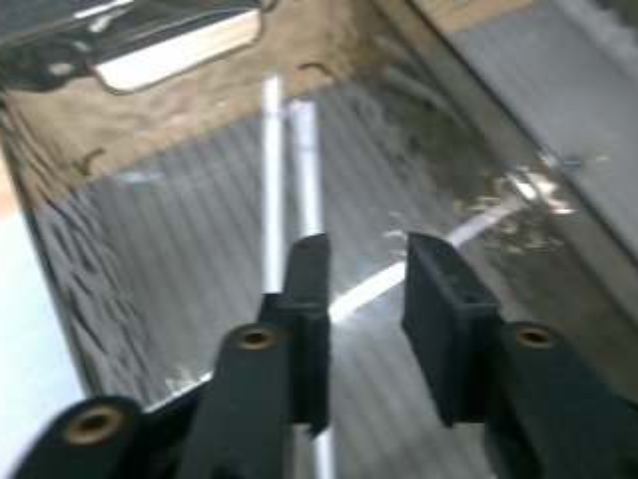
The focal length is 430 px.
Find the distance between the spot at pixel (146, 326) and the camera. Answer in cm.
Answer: 20.0
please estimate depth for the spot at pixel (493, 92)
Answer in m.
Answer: 0.162
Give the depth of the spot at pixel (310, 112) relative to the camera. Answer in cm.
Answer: 24.5
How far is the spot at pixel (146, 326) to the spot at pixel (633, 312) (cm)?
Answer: 19.5
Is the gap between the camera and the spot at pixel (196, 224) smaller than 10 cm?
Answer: nope
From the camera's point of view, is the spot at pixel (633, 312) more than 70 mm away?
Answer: yep
